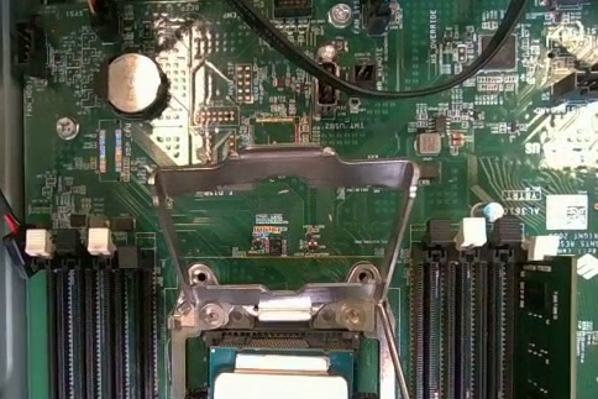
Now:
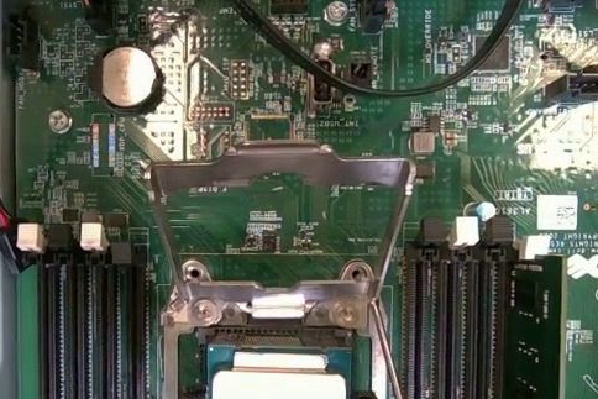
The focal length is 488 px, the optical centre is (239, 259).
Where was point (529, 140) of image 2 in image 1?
[537, 139]
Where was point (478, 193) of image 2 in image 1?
[486, 193]
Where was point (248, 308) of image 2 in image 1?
[255, 311]
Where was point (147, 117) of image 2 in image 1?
[153, 123]
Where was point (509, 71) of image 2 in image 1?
[516, 70]
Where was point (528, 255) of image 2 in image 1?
[537, 255]
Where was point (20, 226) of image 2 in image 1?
[28, 232]
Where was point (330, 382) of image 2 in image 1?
[332, 384]
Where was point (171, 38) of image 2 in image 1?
[175, 44]
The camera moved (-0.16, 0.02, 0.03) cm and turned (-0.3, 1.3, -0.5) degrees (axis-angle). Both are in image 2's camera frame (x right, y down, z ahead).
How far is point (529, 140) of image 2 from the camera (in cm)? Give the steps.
Same point in image 1: (537, 139)
Lens distortion: small
With the camera's turn undone = (537, 139) rotated by (0.3, -1.3, 0.5) degrees = (523, 140)
Disparity in x = 523 - 529 = -6 px, too small to triangulate
Depth: about 16.2 cm
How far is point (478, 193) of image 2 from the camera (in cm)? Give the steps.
Same point in image 1: (486, 193)
Lens distortion: small
With the camera's turn undone = (486, 193) rotated by (0.3, -1.3, 0.5) degrees = (473, 193)
Disparity in x = 473 - 478 = -5 px, too small to triangulate
Depth: about 16.3 cm
